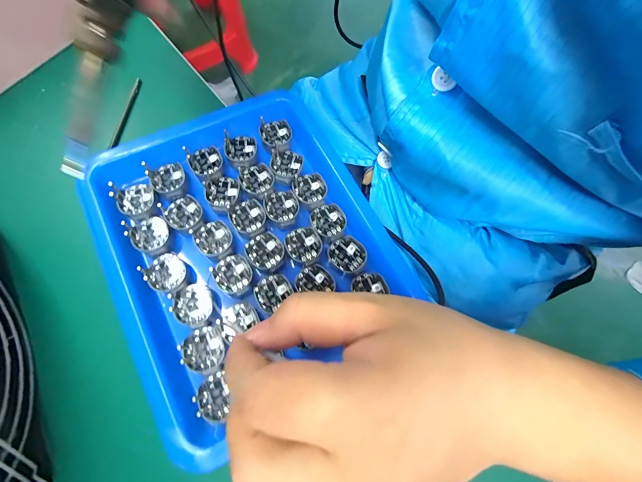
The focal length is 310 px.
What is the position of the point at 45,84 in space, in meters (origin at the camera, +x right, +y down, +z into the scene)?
(-0.237, -0.134, 0.267)

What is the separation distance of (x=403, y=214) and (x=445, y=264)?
66 mm

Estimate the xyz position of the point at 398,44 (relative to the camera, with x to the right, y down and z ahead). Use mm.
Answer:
(64, -161, 255)

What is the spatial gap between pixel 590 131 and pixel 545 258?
0.162 metres

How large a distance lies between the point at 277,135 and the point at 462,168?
0.149 m

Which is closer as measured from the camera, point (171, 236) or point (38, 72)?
point (171, 236)

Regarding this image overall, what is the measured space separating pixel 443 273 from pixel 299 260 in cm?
15.0

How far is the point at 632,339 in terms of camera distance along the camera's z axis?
0.897m

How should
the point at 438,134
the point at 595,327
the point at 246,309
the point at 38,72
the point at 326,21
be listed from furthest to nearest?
the point at 326,21
the point at 595,327
the point at 38,72
the point at 438,134
the point at 246,309

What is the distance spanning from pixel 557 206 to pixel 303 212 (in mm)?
189

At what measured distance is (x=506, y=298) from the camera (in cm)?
29.6

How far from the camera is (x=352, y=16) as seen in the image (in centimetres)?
114.5

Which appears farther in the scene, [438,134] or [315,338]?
[438,134]

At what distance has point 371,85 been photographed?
0.328 meters

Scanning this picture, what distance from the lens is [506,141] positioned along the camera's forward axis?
0.237 m

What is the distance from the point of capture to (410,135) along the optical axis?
9.63 inches

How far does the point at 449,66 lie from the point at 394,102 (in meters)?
0.049

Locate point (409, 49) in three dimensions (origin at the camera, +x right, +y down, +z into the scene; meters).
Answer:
(0.073, -0.156, 0.254)

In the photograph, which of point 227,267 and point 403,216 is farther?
point 403,216

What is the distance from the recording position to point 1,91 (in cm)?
26.1

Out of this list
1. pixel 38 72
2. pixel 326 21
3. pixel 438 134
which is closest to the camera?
pixel 438 134

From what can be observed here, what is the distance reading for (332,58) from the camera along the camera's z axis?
1165mm

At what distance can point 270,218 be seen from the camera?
0.232 metres
